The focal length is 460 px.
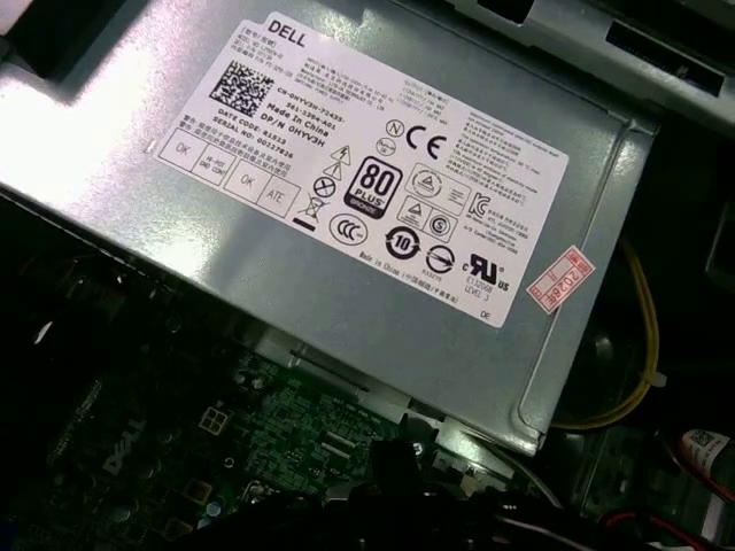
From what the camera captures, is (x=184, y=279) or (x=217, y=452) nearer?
(x=184, y=279)

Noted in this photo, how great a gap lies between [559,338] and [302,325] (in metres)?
0.052

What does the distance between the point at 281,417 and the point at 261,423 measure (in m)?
0.010

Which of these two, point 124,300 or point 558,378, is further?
point 124,300

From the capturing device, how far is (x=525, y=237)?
0.312ft

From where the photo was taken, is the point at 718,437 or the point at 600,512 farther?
the point at 600,512

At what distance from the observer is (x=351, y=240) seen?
91 mm

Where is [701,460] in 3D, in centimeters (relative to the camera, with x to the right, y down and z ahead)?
(13.0, 7.0, 17.5)

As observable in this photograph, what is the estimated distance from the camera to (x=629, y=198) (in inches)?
3.92

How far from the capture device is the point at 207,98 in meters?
0.094

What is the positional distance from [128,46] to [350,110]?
0.049 meters

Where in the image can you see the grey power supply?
(379, 230)

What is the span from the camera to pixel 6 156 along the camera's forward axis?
88 millimetres

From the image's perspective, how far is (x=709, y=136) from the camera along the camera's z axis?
0.101 meters

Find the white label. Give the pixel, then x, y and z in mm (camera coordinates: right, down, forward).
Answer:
[368, 161], at (0, -25, 95)

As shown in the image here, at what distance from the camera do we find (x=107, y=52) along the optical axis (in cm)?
9.4

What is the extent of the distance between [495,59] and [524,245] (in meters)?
0.044

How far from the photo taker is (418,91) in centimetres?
9.9

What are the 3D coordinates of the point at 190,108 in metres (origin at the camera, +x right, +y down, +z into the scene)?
(-0.037, -0.036, 0.093)
